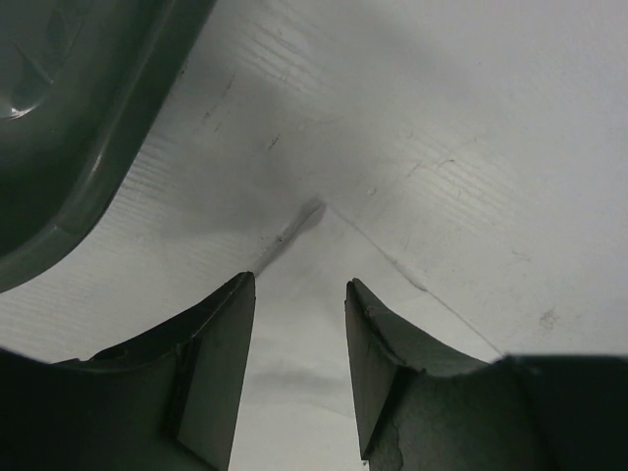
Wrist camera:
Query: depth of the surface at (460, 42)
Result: 15.6 centimeters
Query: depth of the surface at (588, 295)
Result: 25.1 centimeters
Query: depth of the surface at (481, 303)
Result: 23.1 centimeters
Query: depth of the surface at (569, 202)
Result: 20.9 centimeters
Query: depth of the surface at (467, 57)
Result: 16.0 centimeters
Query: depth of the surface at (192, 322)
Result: 9.5 centimeters
